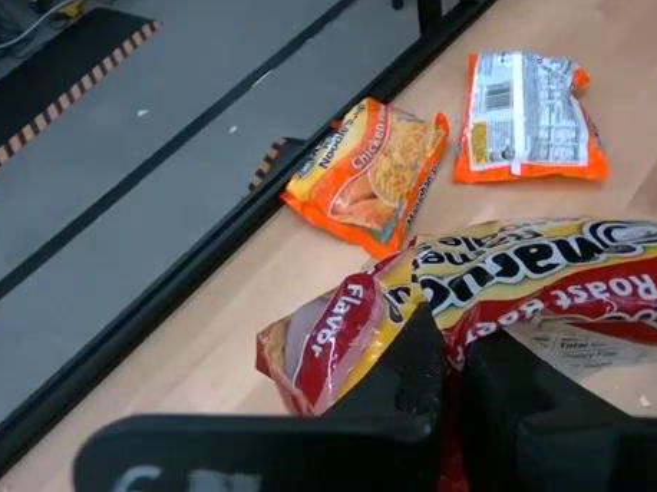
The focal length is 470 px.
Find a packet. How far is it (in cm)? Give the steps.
Location: (530, 134)
Edge pixels: (465, 117), (587, 115)
Size in the image = √((587 − 465)² + (117 − 115)²) = 122 px
True size ≈ 10.3 cm
Distance = focal length × true size ÷ size in the image = 470 × 10.3 ÷ 122 = 39.7 cm
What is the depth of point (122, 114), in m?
1.857
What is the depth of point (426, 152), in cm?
39.6
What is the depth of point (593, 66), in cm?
45.6
